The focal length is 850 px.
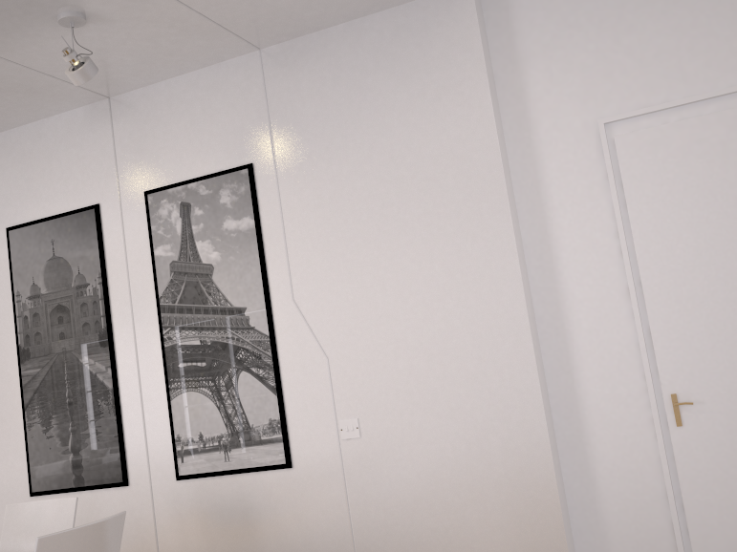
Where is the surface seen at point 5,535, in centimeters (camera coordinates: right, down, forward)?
(-188, 134, 442)

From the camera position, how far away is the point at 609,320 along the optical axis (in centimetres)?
432

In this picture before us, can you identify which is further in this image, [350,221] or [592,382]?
[350,221]

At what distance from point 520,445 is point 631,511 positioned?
630mm

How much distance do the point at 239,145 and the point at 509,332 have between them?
1.97 m

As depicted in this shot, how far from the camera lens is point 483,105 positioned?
4.47 meters

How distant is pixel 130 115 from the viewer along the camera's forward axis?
538 cm

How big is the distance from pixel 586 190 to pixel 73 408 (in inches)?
135

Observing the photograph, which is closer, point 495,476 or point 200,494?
point 495,476

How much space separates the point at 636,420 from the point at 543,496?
1.97 feet

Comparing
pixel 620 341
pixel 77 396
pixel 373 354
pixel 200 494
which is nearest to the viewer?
pixel 620 341

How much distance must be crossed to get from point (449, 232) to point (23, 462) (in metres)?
3.22

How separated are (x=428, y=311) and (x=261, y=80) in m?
1.72

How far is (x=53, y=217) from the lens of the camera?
18.3 feet

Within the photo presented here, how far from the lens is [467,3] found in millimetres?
4539

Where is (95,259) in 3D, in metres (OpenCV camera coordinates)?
(-1.74, -0.11, 5.41)

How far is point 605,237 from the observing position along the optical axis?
14.3ft

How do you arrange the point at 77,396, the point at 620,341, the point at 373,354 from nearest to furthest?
the point at 620,341 < the point at 373,354 < the point at 77,396

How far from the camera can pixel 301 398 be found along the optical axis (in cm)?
480

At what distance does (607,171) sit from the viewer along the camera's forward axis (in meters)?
4.33

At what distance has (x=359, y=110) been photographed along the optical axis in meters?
4.75

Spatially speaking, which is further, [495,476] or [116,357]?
[116,357]

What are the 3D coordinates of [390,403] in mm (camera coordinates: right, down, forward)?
(119, 689, 4588)
